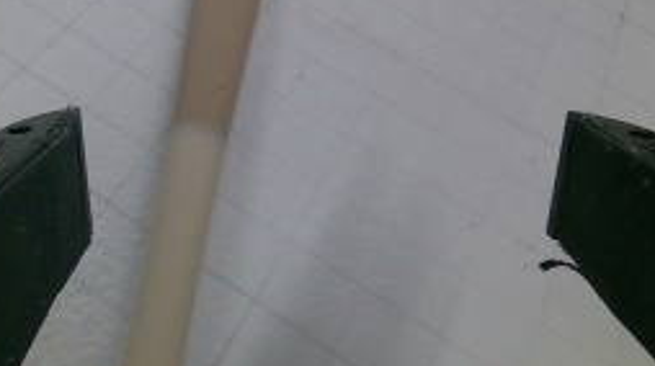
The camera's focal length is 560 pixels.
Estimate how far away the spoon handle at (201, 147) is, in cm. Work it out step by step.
Physical span ≈ 1.7 cm
Opposite edges: (168, 141), (223, 151)
Span in the image = √((223 - 168)² + (151 - 141)²) = 56 px
Distance = focal length × physical span / span in the image = 560 × 1.7 / 56 = 17.0 cm
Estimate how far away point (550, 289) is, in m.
0.163
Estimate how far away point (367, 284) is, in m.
0.155
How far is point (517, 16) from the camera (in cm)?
21.8
